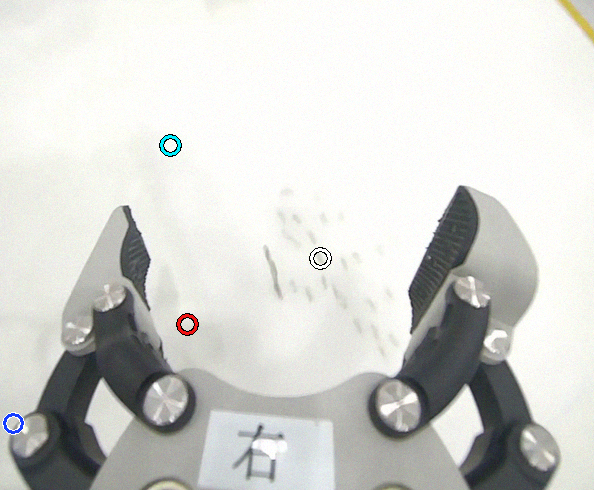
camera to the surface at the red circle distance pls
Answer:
The distance from the camera to the surface at the red circle is 18.9 centimetres.
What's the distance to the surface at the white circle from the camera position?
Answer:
Seen from the camera, the surface at the white circle lies at a depth of 20.7 centimetres.
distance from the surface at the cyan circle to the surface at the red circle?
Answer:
The surface at the cyan circle and the surface at the red circle are 12.2 centimetres apart.
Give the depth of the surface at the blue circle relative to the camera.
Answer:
The distance between the lens and the surface at the blue circle is 16.6 centimetres.
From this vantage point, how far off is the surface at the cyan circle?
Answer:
The surface at the cyan circle has a depth from the camera of 20.9 centimetres.
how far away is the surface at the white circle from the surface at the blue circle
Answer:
The vector from the surface at the blue circle to the surface at the white circle has a length of 20.0 centimetres.
